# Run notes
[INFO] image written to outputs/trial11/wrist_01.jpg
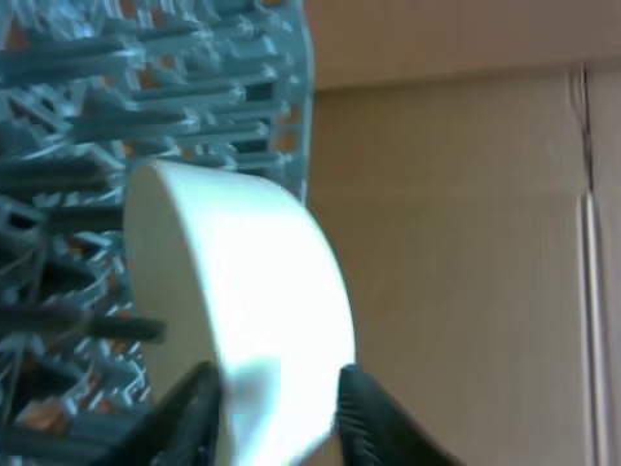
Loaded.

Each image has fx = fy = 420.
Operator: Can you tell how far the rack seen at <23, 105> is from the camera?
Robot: 7.6 inches
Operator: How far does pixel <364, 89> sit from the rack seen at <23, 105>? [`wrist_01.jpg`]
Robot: 23.6 inches
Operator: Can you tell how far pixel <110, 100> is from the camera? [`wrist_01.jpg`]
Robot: 9.6 inches
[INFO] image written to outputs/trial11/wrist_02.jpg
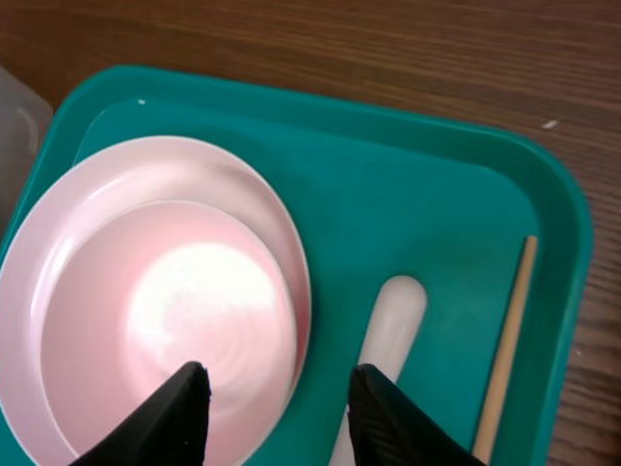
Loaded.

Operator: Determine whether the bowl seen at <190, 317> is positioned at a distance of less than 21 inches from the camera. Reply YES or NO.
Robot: YES
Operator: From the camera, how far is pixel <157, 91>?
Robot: 9.9 inches
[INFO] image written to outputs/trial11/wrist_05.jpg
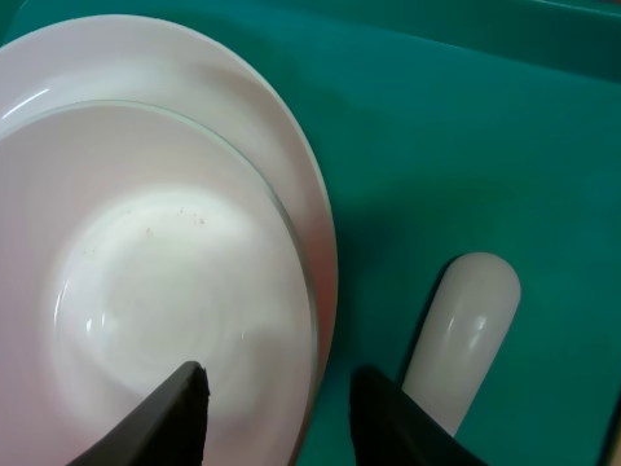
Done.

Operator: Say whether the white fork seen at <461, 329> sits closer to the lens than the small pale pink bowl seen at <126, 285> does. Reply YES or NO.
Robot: YES
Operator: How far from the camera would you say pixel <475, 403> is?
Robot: 5.0 inches
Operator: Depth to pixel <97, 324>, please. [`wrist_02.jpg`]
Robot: 8.7 inches
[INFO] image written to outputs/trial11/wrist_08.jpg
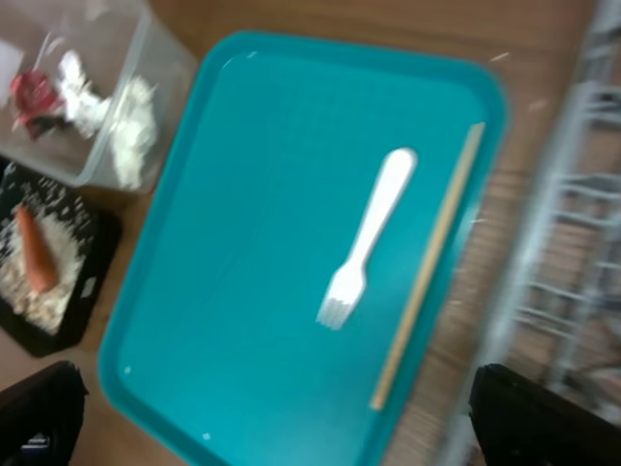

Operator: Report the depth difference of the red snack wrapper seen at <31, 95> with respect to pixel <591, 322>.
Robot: 8.4 inches
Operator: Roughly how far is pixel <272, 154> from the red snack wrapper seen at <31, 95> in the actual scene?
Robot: 13.8 inches
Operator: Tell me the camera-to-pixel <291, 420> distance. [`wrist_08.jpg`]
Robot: 14.5 inches
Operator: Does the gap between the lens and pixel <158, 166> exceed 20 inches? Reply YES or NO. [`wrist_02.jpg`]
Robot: NO
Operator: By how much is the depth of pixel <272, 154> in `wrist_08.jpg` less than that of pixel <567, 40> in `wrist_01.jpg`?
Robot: 7.5 inches
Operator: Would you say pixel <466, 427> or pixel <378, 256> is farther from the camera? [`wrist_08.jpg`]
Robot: Pixel <378, 256>
